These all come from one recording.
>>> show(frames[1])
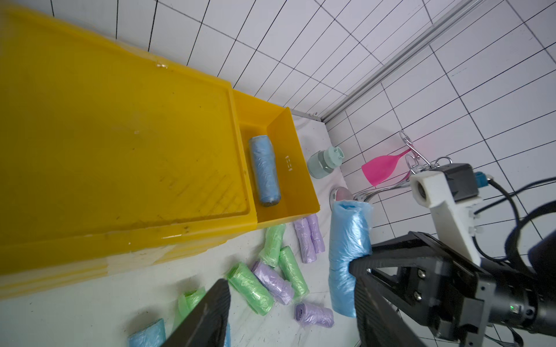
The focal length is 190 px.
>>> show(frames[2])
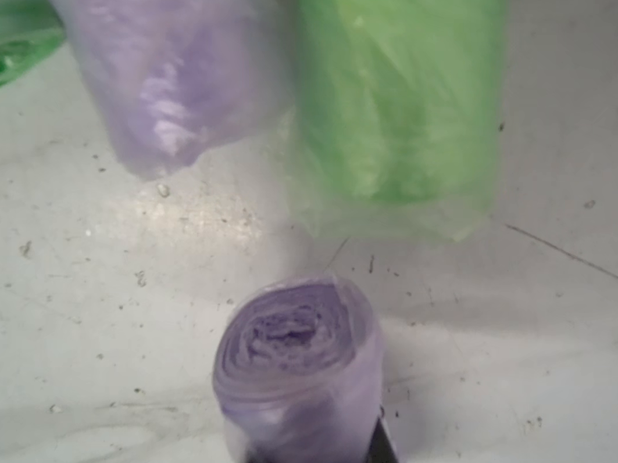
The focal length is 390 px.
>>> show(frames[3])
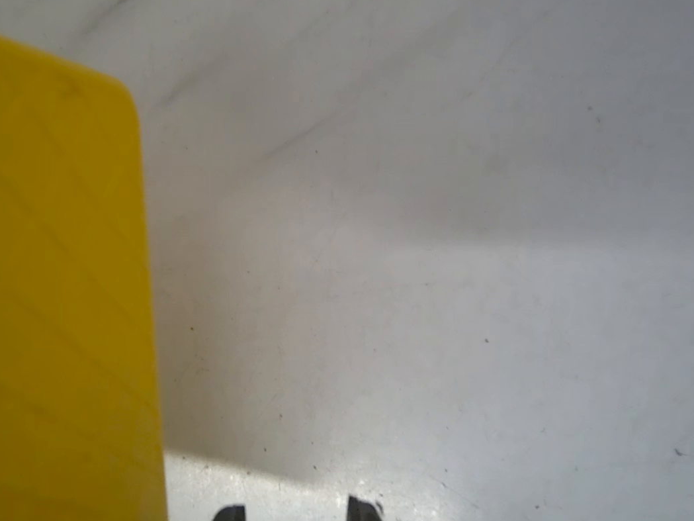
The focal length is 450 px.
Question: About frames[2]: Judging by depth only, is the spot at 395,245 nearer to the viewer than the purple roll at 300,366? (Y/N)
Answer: N

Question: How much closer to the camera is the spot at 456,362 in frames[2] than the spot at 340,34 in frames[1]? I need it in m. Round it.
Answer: 0.42 meters

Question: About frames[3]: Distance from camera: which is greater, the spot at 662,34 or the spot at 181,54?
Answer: the spot at 181,54

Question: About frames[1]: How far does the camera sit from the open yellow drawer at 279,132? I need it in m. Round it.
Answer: 0.36 meters

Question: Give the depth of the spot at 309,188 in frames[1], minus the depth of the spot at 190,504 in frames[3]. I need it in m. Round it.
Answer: 0.14 meters

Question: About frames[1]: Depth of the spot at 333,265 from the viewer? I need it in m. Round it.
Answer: 0.21 meters

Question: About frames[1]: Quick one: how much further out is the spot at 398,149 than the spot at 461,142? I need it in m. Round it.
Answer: 0.12 meters

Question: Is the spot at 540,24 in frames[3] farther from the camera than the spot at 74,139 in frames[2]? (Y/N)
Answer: Y

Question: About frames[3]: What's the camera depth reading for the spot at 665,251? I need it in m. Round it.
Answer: 0.14 meters

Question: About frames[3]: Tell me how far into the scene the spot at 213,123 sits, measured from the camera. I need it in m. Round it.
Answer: 0.15 meters

